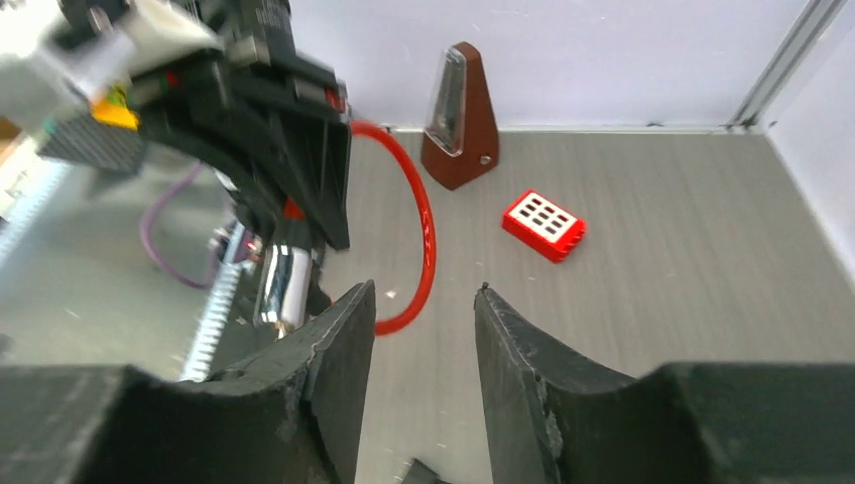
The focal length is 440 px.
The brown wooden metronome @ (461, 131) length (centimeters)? 20.7 cm
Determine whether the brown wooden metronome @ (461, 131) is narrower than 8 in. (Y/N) Y
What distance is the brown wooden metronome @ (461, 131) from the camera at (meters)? 0.611 m
